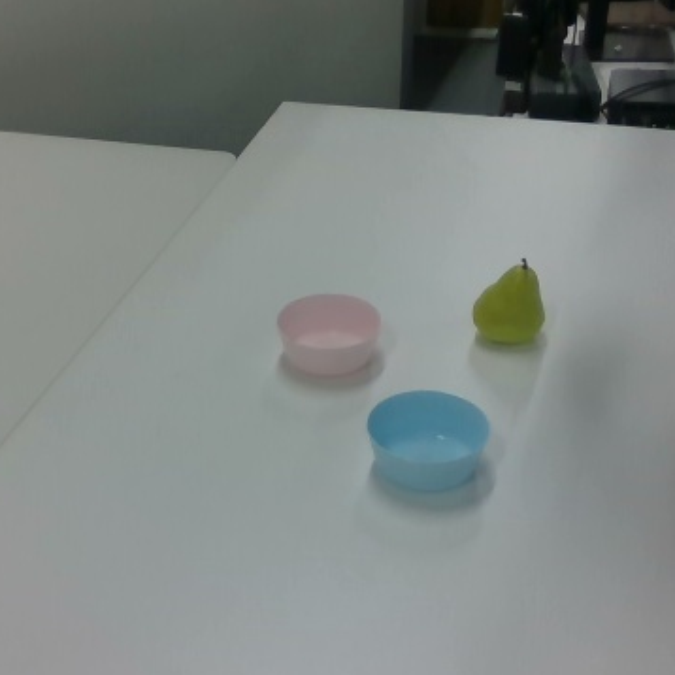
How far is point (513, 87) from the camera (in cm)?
111.7
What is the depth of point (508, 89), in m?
1.12
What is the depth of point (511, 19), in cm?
106.4
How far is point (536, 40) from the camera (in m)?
1.11
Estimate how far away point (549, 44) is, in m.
1.17
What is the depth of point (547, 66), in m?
1.19
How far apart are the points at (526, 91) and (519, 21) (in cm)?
7.6
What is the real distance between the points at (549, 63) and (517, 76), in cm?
12.3
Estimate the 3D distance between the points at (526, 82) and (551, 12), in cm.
6.6
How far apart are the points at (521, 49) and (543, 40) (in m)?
0.04
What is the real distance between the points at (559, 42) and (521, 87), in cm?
10.4
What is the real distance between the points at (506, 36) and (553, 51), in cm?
12.7
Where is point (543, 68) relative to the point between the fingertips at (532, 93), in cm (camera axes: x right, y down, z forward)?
1.8, -3.2, 2.4
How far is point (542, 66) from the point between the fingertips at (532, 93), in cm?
4.5
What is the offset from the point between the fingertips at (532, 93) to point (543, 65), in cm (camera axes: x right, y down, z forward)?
1.8, -3.5, 2.2
